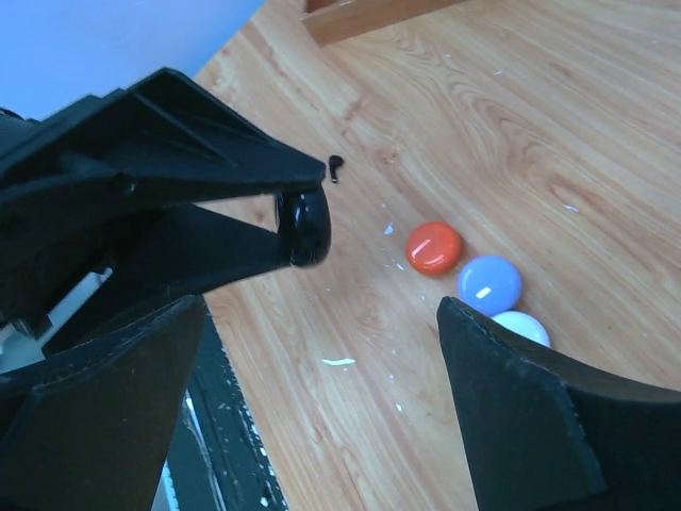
Between the surface at (575, 266) and the surface at (128, 169), the one closer to the camera is the surface at (128, 169).
In the comparison between the surface at (284, 132) and the surface at (653, 164), the closer to the camera is the surface at (653, 164).
Measured from the camera, the surface at (561, 172) is 35.0 cm away.
Of the surface at (106, 237) and the surface at (279, 85), the one with the larger depth is the surface at (279, 85).
Taking depth into account, the surface at (561, 172) and the surface at (106, 237) are 34.3 cm apart.
